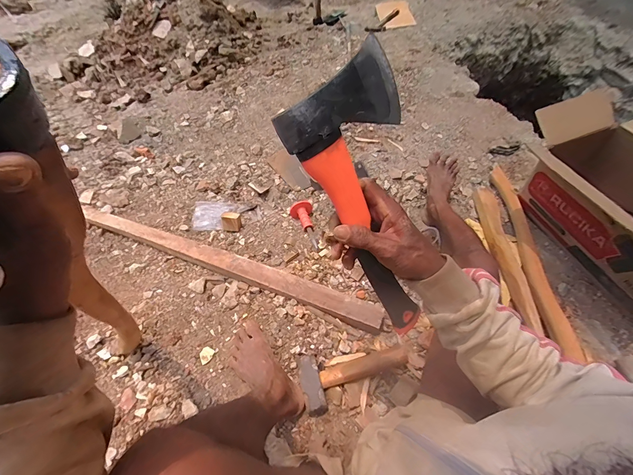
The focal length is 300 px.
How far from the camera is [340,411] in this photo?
640mm

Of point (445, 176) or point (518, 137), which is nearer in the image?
point (445, 176)

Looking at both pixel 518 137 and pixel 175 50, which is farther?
pixel 175 50

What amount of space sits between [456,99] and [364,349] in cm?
116.2

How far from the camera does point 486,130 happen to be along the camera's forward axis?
1205mm

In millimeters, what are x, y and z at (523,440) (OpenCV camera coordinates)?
(173, 170, 250)

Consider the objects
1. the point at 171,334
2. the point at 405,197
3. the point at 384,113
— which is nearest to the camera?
the point at 384,113

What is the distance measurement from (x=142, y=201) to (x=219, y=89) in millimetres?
711

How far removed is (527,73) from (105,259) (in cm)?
245.2

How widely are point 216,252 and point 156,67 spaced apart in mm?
1466

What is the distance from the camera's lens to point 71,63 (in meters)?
1.723

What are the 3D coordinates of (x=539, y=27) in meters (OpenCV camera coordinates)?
(1.232, -1.159, 1.646)

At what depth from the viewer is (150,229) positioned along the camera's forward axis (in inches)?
37.06

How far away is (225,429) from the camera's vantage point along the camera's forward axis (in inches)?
13.81

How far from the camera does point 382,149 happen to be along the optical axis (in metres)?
1.183

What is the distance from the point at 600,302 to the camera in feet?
2.726

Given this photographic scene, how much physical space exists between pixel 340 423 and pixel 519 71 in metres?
2.209

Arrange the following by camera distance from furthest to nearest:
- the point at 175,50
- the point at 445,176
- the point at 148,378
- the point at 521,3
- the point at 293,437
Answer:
the point at 175,50 > the point at 521,3 > the point at 445,176 > the point at 148,378 > the point at 293,437

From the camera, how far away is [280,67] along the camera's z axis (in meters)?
1.555

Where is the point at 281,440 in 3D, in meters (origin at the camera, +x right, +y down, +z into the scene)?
(-0.069, 0.401, 0.589)

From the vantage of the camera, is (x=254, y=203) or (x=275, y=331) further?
(x=254, y=203)

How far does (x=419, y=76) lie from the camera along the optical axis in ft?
4.536

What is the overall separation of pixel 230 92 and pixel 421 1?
123.9 centimetres
